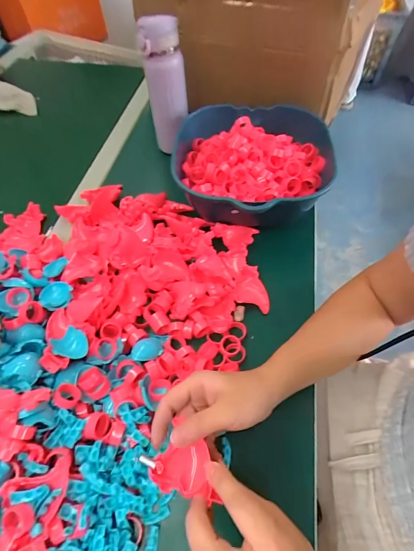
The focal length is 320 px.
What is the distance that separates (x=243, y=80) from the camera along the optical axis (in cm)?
75.3

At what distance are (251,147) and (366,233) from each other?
1148mm

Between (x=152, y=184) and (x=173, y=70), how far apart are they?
26.5cm

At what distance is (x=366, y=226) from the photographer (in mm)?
1459

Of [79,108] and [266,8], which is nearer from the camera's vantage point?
[266,8]

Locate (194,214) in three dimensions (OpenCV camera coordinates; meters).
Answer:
(-0.022, -0.104, 0.549)

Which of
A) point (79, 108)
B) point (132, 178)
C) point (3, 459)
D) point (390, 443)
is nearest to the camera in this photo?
point (3, 459)

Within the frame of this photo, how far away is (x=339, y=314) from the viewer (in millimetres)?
385

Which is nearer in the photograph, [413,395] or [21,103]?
[413,395]

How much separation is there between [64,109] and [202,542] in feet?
3.90

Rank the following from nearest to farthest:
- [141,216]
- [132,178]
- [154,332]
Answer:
1. [154,332]
2. [141,216]
3. [132,178]

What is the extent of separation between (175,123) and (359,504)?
2.050 feet

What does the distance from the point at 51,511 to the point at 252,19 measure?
71.2cm

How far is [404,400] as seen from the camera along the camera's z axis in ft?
1.18

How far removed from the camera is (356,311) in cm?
38.6

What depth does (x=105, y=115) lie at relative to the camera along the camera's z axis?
107.7cm

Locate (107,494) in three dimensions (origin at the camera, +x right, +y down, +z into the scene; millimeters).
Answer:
(-98, 216, 316)

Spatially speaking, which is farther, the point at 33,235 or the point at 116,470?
the point at 33,235

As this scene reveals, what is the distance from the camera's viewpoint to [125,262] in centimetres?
45.7

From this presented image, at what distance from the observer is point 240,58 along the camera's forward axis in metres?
0.64

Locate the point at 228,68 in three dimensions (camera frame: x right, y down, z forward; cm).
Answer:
(4.6, -44.0, 68.1)

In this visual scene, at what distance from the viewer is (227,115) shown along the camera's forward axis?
58.6 cm

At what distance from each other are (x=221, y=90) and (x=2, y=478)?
0.84m
